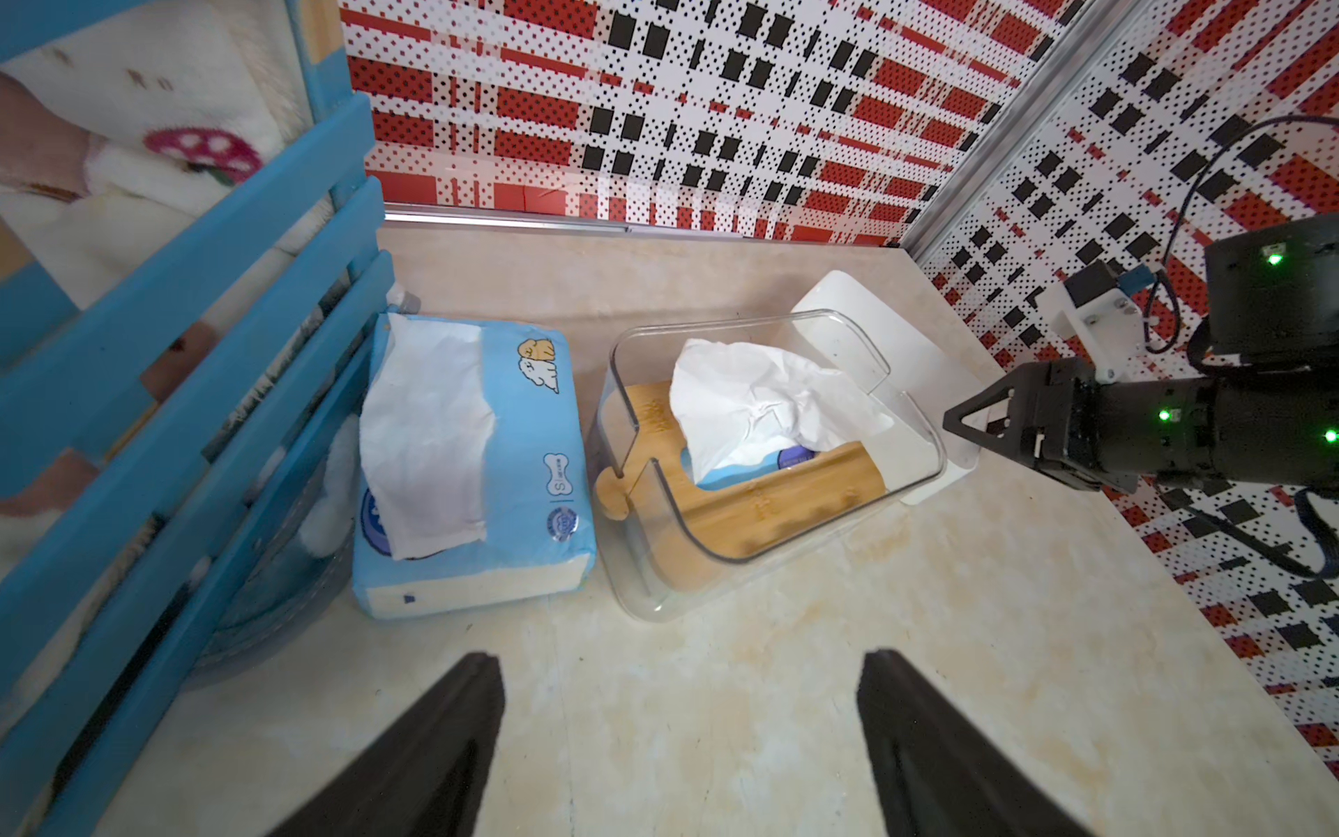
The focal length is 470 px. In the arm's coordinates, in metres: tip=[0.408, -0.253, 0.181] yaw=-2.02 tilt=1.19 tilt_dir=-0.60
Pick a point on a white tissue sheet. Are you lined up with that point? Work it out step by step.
White tissue sheet: at (425, 428)
Spot straight below the gripper: (548, 766)
Offset right in the picture ≈ -0.086 m
Offset up in the picture ≈ 0.113 m
Picture right, in the arm's axes = (cos(yaw), sin(yaw)) = (cos(-2.02), sin(-2.02)) = (-0.434, -0.901)
Picture up, in the arm's axes = (-sin(yaw), cos(yaw)) = (0.901, -0.434)
Move = offset right × picture right + offset up × picture up = -0.086 × (-0.434, -0.901) + 0.113 × (0.901, -0.434) = (0.139, 0.028) m
Target = tip + move = (0.408, -0.253) + (0.139, 0.028) = (0.547, -0.225) m
Length of the move = √(0.139² + 0.028²) = 0.142 m
Lined up (within 0.02 m)? 0.142 ≥ 0.02, so no
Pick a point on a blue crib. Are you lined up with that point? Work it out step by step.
Blue crib: at (211, 527)
Spot straight below the gripper: (548, 766)
Offset right in the picture ≈ -0.146 m
Offset up in the picture ≈ 0.061 m
Picture right, in the arm's axes = (cos(yaw), sin(yaw)) = (cos(-2.02), sin(-2.02)) = (-0.434, -0.901)
Picture up, in the arm's axes = (-sin(yaw), cos(yaw)) = (0.901, -0.434)
Move = offset right × picture right + offset up × picture up = -0.146 × (-0.434, -0.901) + 0.061 × (0.901, -0.434) = (0.118, 0.105) m
Target = tip + move = (0.408, -0.253) + (0.118, 0.105) = (0.526, -0.148) m
Length of the move = √(0.118² + 0.105²) = 0.158 m
Lined up (within 0.02 m)? 0.158 ≥ 0.02, so no
